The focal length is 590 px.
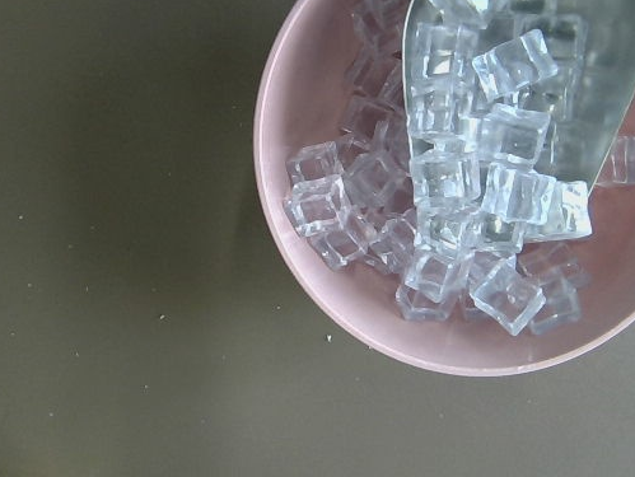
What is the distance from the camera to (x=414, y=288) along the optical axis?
10.99 inches

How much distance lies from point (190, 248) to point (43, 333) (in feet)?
0.322

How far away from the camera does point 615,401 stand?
1.211 feet

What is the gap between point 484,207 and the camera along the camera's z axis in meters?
0.260

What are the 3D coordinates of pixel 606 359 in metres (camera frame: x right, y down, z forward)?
(0.177, 0.074, 0.365)

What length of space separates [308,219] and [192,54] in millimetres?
125

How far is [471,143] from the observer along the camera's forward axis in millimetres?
250

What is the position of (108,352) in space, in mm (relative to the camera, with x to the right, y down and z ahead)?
(-122, 67, 347)

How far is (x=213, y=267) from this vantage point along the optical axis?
1.126ft

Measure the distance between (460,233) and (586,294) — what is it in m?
0.074

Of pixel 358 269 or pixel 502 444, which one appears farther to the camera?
pixel 502 444

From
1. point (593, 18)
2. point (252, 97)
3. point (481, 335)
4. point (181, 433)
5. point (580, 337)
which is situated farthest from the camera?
point (181, 433)

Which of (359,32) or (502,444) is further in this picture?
(502,444)

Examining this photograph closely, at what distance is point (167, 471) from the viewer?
1.179ft

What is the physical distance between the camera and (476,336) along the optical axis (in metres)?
0.286

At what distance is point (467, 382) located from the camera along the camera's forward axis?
0.362m

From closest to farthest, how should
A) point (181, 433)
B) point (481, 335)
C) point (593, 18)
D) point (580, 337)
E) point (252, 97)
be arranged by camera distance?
1. point (593, 18)
2. point (580, 337)
3. point (481, 335)
4. point (252, 97)
5. point (181, 433)

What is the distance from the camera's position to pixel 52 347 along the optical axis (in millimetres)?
345

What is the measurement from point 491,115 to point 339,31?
0.089m

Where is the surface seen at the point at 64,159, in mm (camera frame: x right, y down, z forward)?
(-143, -45, 330)

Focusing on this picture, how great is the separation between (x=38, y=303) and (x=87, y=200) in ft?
0.218

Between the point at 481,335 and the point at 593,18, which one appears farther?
the point at 481,335

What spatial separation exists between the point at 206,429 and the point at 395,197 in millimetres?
183
